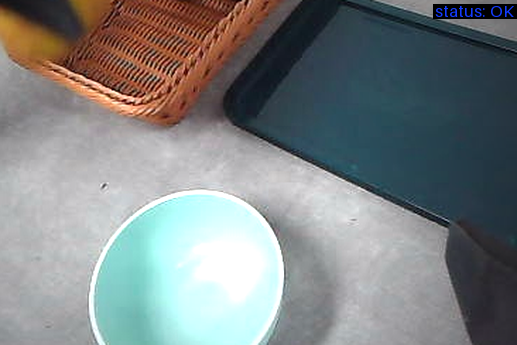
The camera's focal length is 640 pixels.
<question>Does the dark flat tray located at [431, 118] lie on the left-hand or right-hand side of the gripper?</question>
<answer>Right, judging by the image.</answer>
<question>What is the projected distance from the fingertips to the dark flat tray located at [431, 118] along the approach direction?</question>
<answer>12.8 inches.</answer>
